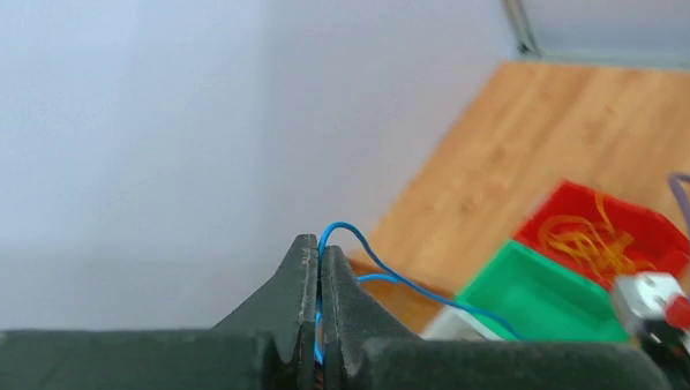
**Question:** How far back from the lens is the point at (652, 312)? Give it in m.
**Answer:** Approximately 0.377 metres.

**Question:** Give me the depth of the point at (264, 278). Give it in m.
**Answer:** 0.845 metres, roughly.

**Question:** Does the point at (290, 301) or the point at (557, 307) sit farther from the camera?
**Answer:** The more distant is the point at (557, 307).

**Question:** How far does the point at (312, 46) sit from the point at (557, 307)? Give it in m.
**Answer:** ~0.529 metres

